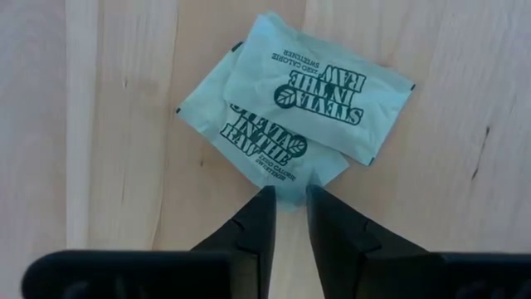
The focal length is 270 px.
**Question:** Let's figure out how wide the crinkled green-and-white paper sachet at [301, 82] is. Give it in cm. Round it. Number only.
**Answer:** 3

**Question:** The crinkled green-and-white paper sachet at [301, 82], length end to end? Give it in cm. Round it. Number only.
**Answer:** 6

**Question:** How far is the crinkled green-and-white paper sachet at [301, 82] from me, looking through this camera? Give it in cm. Round it. Number only.
**Answer:** 10

